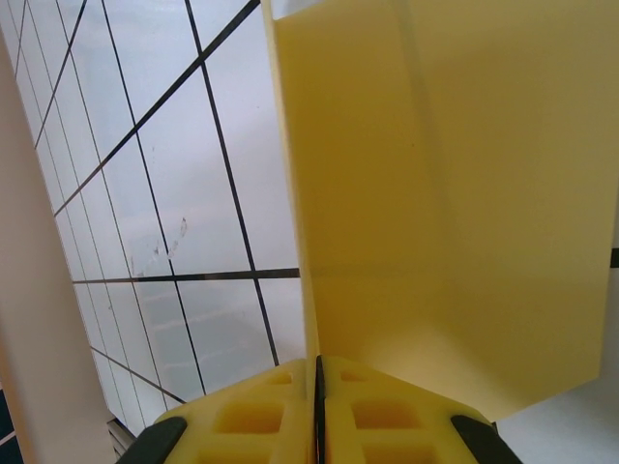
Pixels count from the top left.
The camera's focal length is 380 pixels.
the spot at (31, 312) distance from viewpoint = 55.8 cm
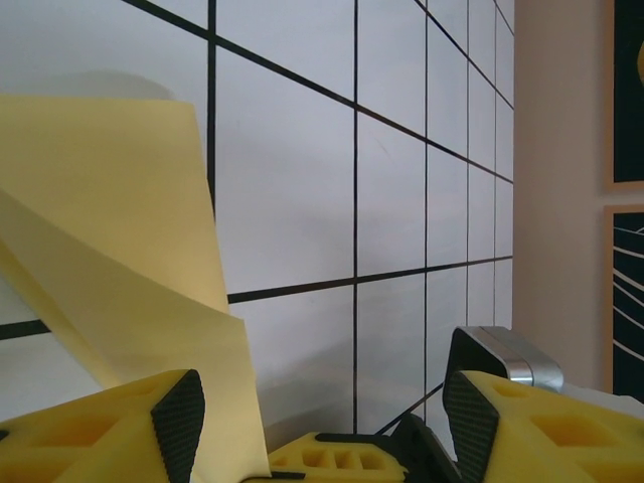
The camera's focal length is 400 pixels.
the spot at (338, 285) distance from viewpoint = 21.6 cm
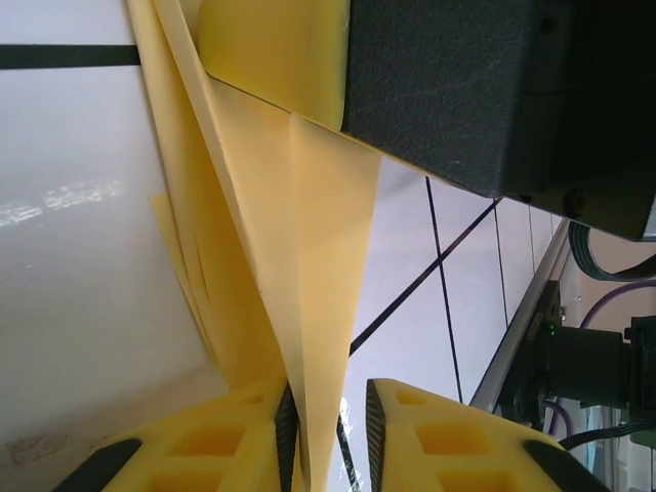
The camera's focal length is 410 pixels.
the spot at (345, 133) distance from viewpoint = 7.1 cm
